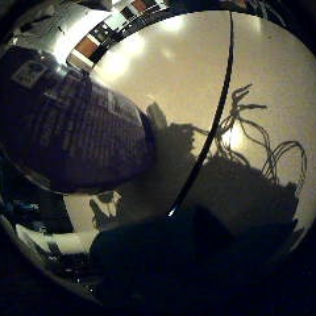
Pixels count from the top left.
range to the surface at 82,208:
17.8 cm.
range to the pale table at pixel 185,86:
8.5 cm.
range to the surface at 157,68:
10.9 cm.
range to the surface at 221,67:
6.4 cm.
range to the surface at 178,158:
8.4 cm.
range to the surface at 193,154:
7.9 cm.
